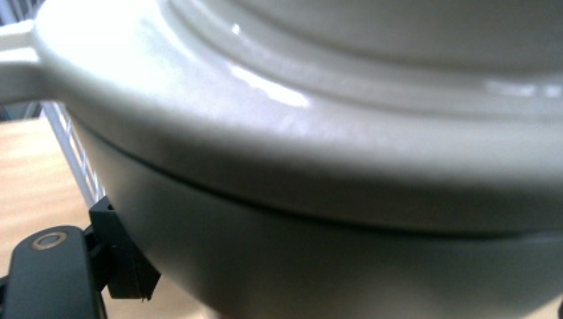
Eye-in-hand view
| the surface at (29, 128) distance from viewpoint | 34 centimetres |
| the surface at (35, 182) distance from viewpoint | 27 centimetres |
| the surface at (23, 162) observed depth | 29 centimetres |
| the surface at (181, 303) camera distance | 19 centimetres |
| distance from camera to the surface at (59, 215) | 24 centimetres |
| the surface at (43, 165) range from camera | 29 centimetres |
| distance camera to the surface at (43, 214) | 24 centimetres |
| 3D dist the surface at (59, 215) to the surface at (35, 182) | 6 centimetres |
